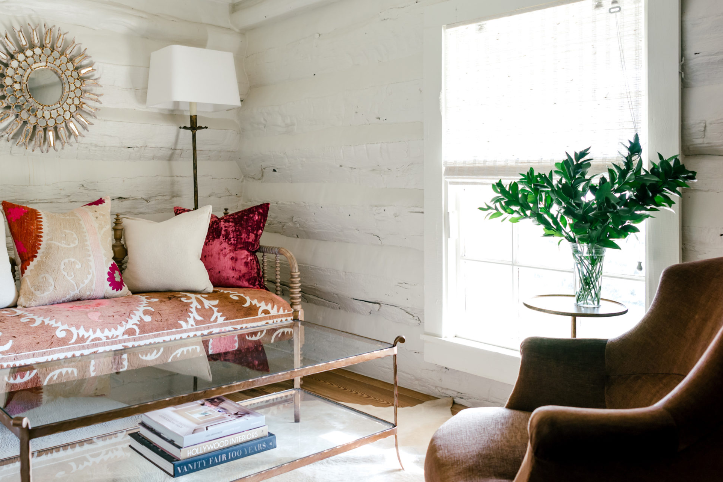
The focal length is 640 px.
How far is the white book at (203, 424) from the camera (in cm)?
199.1
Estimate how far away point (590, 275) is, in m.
2.232
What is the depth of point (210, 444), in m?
1.934
